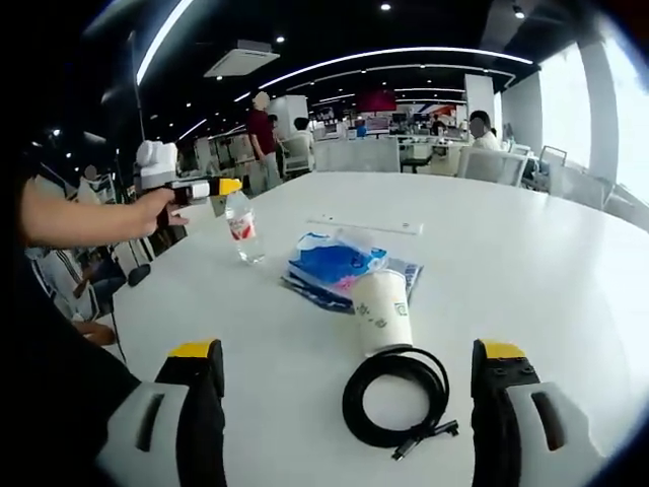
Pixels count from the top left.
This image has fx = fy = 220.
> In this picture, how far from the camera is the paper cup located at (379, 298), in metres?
0.215m.
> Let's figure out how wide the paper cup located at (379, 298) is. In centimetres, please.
5.5cm.
